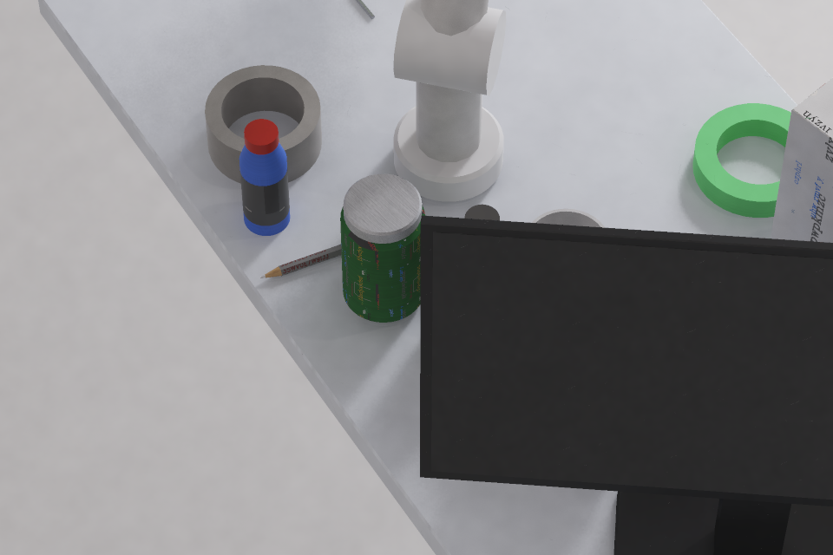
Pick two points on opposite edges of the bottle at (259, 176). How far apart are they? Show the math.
Real size ≈ 4.1 cm
Edge pixels: (240, 178), (287, 175)
Size in pixels = sqrt((287 - 240)^2 + (178 - 175)^2) = 47 px
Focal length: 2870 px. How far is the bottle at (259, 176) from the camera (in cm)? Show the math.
Distance = focal length * real size / size in pixels = 2870 * 4.1 / 47 = 250.4 cm
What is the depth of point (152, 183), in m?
3.821
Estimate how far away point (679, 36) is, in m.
2.731
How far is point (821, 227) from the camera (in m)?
2.486
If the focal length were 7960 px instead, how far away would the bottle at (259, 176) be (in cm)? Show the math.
Distance = focal length * real size / size in pixels = 7960 * 4.1 / 47 = 694.4 cm
